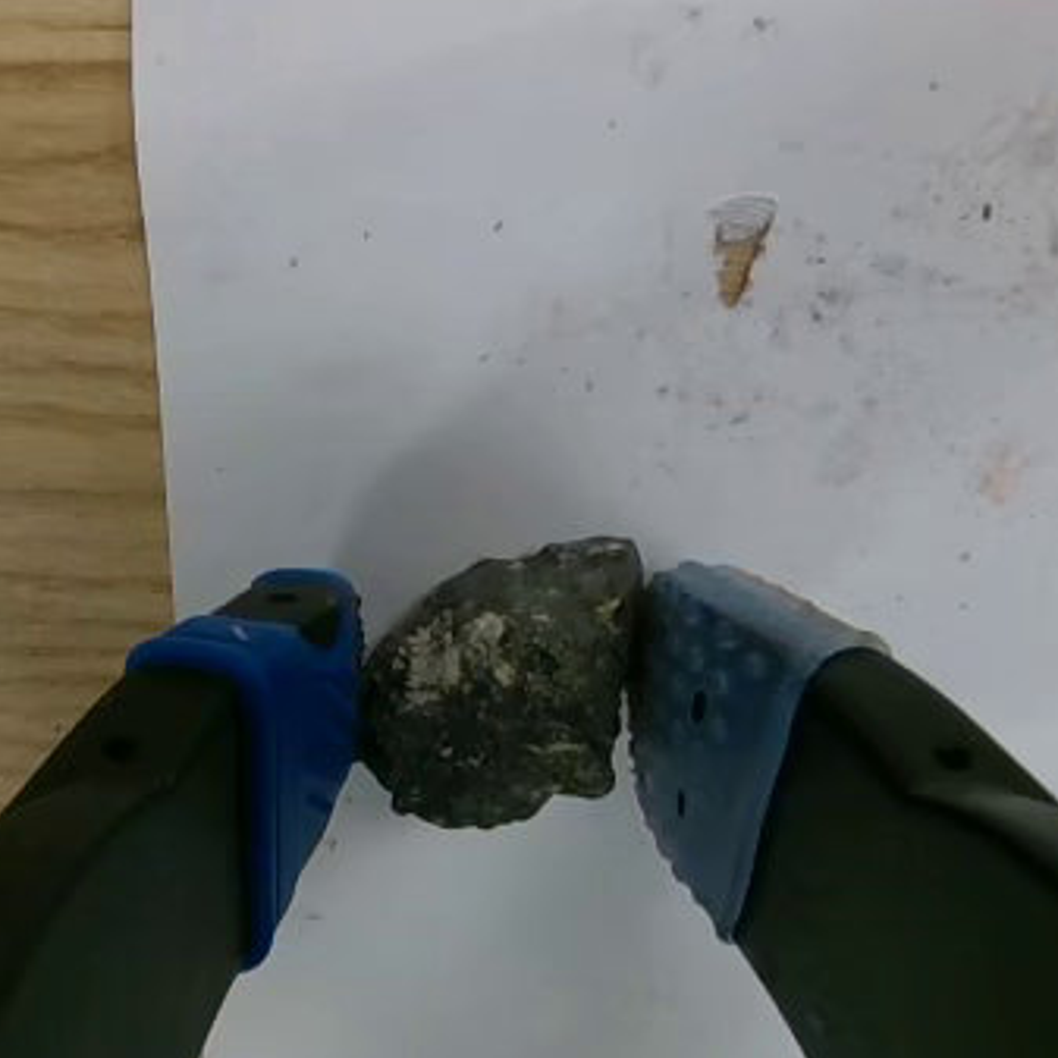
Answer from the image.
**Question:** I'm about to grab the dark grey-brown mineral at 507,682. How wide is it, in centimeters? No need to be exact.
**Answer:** 3 cm

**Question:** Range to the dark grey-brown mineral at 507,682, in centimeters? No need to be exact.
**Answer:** 12 cm

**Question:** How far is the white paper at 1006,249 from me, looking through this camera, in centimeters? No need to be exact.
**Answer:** 10 cm

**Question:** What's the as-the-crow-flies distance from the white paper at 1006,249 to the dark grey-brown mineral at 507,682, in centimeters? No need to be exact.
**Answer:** 6 cm

